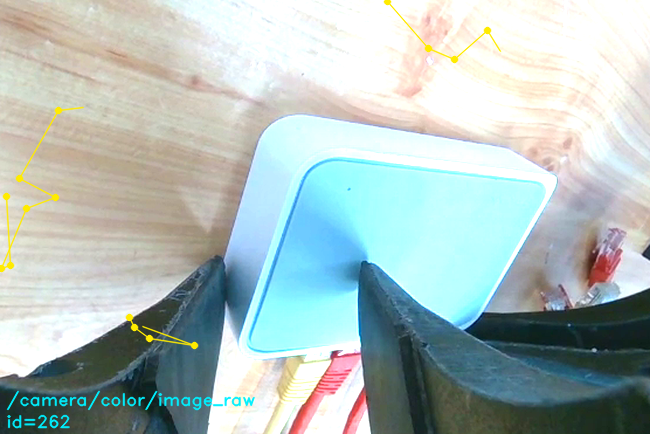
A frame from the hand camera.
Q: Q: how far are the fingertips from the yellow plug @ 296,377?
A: 4.9 centimetres.
